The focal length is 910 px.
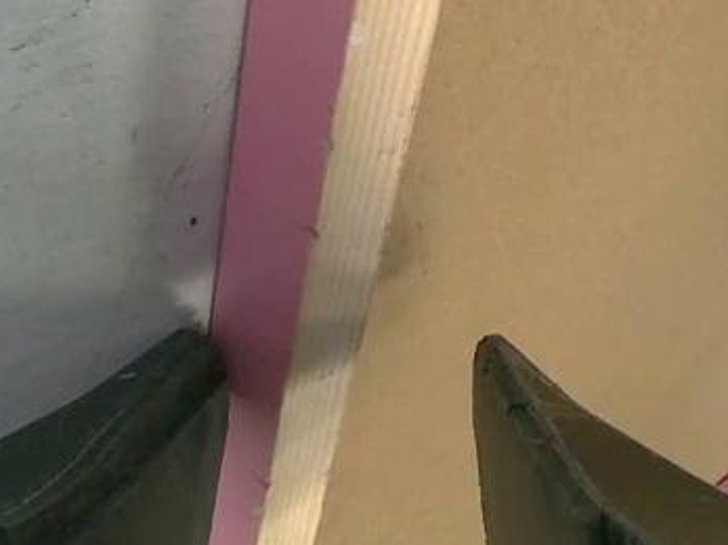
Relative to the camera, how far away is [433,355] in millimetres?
184

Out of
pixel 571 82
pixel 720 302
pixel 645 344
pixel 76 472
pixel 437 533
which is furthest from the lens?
pixel 720 302

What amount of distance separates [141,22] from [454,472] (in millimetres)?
144

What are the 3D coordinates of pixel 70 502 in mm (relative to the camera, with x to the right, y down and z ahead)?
(-26, 20, 81)

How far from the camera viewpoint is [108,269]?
0.430 feet

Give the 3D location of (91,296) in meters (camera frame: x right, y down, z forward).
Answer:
(-0.039, 0.003, 0.131)

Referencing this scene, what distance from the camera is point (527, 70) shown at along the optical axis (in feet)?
0.514

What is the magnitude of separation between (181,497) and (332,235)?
41 millimetres

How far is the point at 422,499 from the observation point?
0.709 feet

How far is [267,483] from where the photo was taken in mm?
151

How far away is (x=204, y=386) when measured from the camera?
0.133 meters

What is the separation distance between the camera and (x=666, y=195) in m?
0.222

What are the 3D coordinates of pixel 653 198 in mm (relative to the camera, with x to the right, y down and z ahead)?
(70, -18, 218)

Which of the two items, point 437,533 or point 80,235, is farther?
point 437,533

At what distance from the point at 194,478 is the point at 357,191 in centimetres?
4.6

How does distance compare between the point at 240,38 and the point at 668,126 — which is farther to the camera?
the point at 668,126

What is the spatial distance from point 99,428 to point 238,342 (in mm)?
47

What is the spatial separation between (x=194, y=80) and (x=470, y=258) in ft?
0.238

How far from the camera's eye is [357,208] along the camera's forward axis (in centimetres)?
13.0

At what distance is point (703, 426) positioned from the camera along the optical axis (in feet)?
1.166

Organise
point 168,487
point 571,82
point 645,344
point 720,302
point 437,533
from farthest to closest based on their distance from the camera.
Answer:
point 720,302 → point 645,344 → point 437,533 → point 571,82 → point 168,487

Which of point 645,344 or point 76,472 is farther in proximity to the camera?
point 645,344

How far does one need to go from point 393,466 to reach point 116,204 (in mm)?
97
